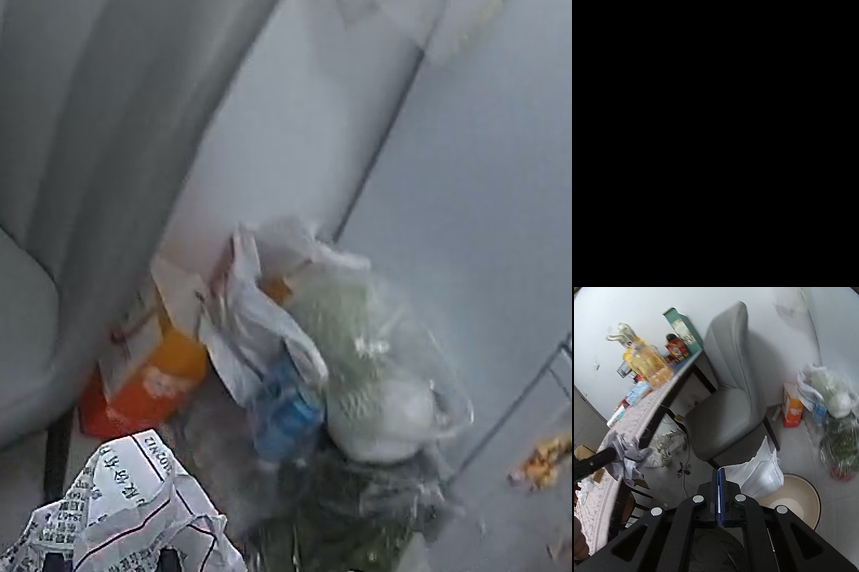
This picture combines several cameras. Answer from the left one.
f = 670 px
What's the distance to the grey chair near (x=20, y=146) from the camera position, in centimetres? 71.4 cm
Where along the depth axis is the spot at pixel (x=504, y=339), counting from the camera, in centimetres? 87.2 cm
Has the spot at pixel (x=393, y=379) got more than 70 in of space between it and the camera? No
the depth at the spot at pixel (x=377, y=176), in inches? 44.0 in
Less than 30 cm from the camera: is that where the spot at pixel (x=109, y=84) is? No
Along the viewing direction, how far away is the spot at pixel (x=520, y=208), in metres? 0.860 m
